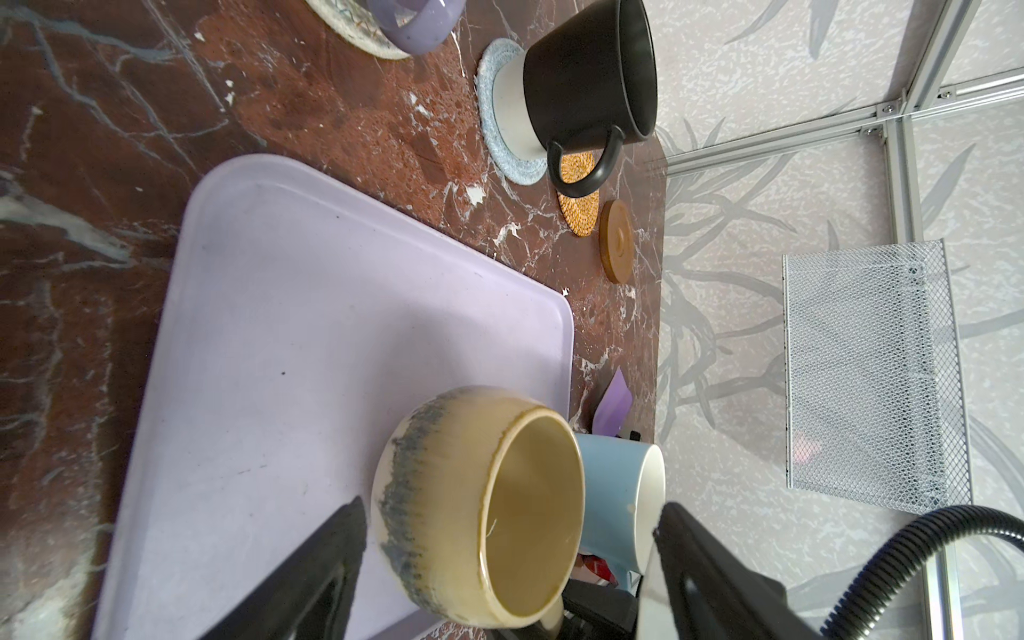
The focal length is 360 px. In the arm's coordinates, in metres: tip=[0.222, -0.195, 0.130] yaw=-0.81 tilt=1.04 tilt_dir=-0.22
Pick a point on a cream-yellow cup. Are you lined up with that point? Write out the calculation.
Cream-yellow cup: pixel (478, 481)
Going straight down, the gripper lands at: (289, 446)
Error right in the picture: about 0.029 m
Error up in the picture: about -0.006 m
Picture right, in the arm's axes = (cos(yaw), sin(yaw)) = (cos(-0.81), sin(-0.81)) = (0.689, -0.724)
Picture up, in the arm's axes = (-sin(yaw), cos(yaw)) = (0.724, 0.689)
Move = error right * picture right + error up * picture up = 0.029 * (0.689, -0.724) + (-0.006) * (0.724, 0.689) = (0.016, -0.025) m
Goal = tip + move = (0.222, -0.195) + (0.016, -0.025) = (0.238, -0.220) m
Length of the move = sqrt(0.016^2 + (-0.025)^2) = 0.030 m
Lined up (within 0.02 m)? 0.030 >= 0.02, so no
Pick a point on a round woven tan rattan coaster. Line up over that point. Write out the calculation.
Round woven tan rattan coaster: pixel (577, 209)
Going straight down, the gripper lands at: (289, 446)
Error right in the picture: about 0.296 m
Error up in the picture: about 0.174 m
Picture right, in the arm's axes = (cos(yaw), sin(yaw)) = (cos(-0.81), sin(-0.81)) = (0.689, -0.724)
Picture up, in the arm's axes = (-sin(yaw), cos(yaw)) = (0.724, 0.689)
Move = error right * picture right + error up * picture up = 0.296 * (0.689, -0.724) + 0.174 * (0.724, 0.689) = (0.330, -0.094) m
Goal = tip + move = (0.222, -0.195) + (0.330, -0.094) = (0.552, -0.289) m
Length of the move = sqrt(0.330^2 + (-0.094)^2) = 0.343 m
Lined up before the move (within 0.02 m)? 0.343 >= 0.02, so no
